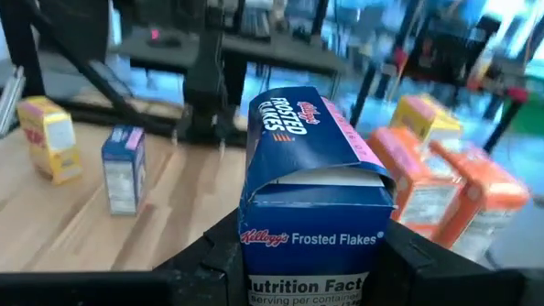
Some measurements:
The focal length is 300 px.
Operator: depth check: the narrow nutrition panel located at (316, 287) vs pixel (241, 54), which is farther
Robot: Pixel (241, 54)
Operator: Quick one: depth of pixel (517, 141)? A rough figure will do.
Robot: Around 355 cm
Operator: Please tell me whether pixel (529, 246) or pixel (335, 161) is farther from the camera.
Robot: Pixel (529, 246)
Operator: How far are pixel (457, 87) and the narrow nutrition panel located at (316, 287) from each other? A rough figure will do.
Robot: Around 251 cm
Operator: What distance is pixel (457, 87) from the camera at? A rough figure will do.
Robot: Around 214 cm
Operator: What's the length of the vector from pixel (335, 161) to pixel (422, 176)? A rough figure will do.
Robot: Around 15 cm
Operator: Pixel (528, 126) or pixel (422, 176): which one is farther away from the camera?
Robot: Pixel (528, 126)
